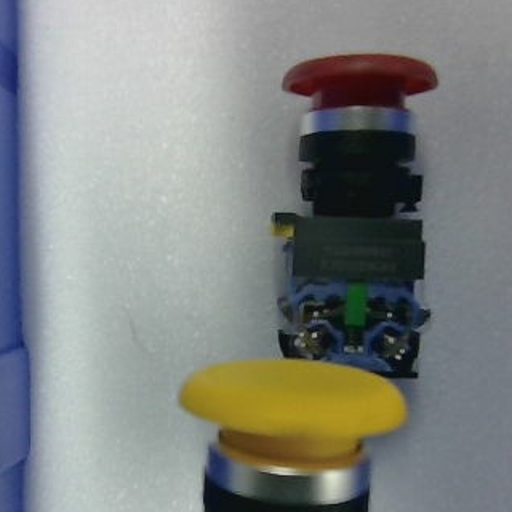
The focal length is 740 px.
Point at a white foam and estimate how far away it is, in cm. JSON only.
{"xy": [164, 40], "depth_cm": 21.5}
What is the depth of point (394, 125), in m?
0.18
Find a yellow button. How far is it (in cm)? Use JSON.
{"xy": [324, 405], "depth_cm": 12.9}
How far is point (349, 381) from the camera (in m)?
0.14
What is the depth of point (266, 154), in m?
0.22
